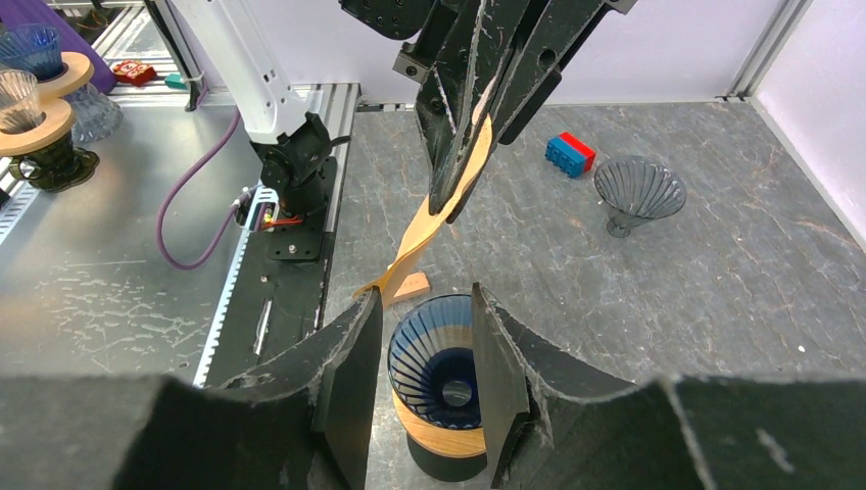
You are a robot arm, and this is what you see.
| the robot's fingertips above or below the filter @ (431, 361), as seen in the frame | above |
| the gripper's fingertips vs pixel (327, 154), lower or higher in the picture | lower |
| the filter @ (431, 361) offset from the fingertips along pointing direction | 6.5 cm |
